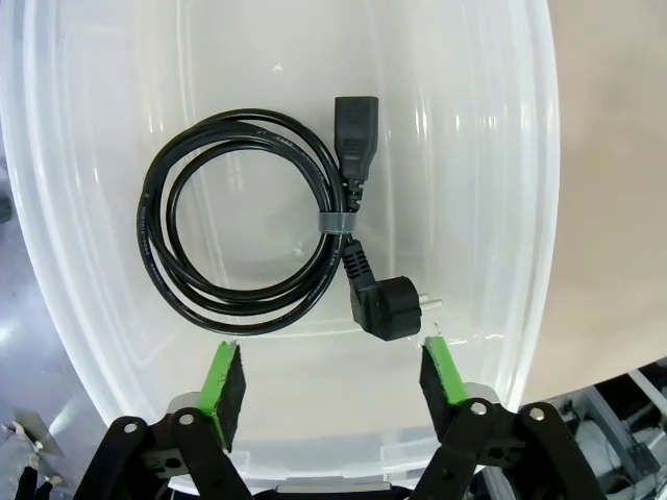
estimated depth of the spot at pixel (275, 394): 11.4 inches
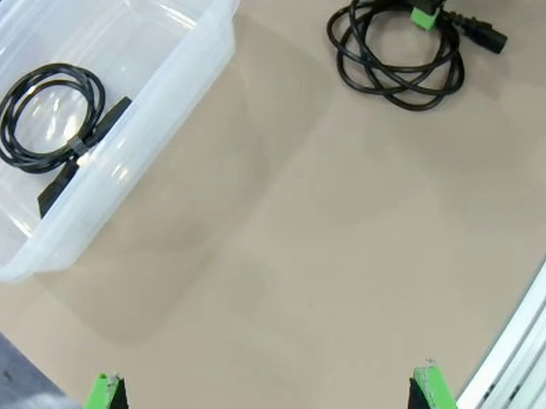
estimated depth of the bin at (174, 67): 14.9 inches
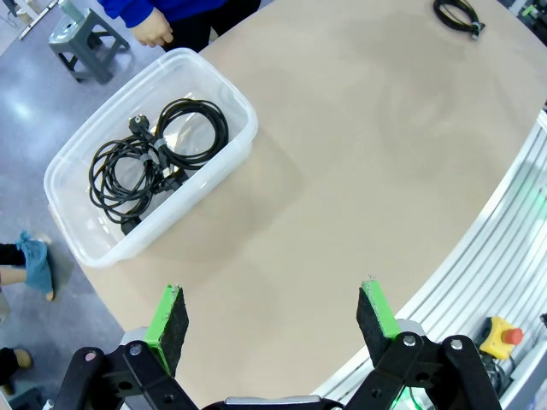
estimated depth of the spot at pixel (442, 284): 23.1 inches
